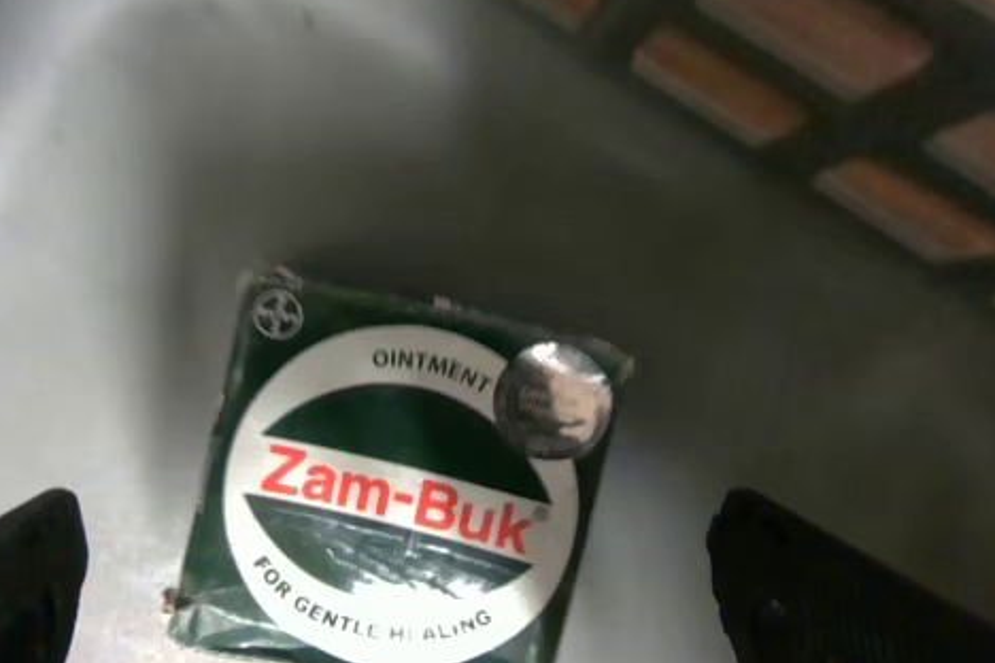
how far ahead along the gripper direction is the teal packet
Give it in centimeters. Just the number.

1.5

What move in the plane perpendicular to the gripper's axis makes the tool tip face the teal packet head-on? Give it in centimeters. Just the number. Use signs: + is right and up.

[0.3, 0.3]

